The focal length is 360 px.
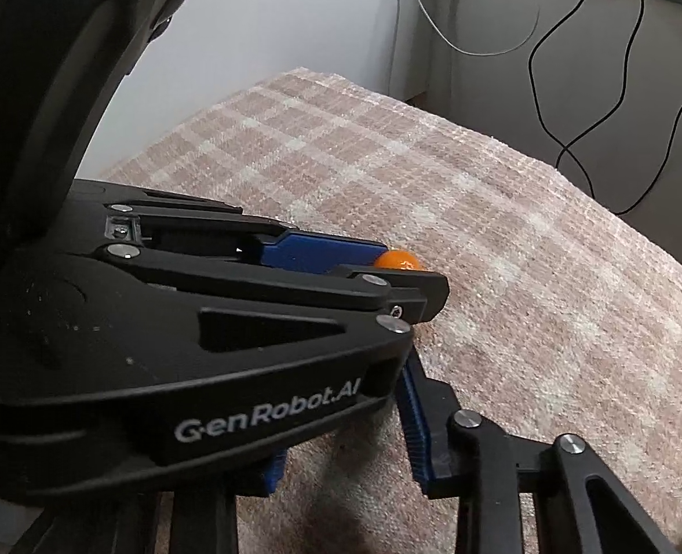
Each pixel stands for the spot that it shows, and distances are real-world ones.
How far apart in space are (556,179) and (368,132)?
4.96 inches

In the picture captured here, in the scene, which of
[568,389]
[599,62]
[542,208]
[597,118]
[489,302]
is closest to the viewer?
[568,389]

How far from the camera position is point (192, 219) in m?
0.104

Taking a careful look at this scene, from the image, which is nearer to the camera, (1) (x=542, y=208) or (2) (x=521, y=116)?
(1) (x=542, y=208)

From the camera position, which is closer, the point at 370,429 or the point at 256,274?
the point at 256,274

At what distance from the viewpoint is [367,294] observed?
83 millimetres

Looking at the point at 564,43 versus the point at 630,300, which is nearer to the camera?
the point at 630,300

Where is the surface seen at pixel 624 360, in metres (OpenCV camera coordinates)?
(0.126, 0.039, 0.120)

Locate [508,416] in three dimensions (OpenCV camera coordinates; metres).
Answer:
(0.061, 0.052, 0.114)

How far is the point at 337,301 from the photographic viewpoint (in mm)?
77

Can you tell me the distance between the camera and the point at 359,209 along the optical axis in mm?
178

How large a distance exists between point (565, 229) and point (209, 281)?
17.9 cm

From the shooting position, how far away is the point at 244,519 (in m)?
0.099

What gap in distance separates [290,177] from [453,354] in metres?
0.129

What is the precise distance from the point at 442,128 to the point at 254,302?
0.676 feet

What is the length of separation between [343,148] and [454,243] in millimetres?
94

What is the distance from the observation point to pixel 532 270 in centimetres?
15.1

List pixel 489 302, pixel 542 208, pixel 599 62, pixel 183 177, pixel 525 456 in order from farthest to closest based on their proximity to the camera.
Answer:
pixel 599 62
pixel 183 177
pixel 542 208
pixel 489 302
pixel 525 456

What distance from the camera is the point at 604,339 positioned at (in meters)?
0.127

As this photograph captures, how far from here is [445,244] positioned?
6.40 inches

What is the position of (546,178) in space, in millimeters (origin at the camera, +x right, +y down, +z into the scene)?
(126, -59, 188)

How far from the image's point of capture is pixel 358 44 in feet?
1.193

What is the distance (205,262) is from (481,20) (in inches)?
19.80
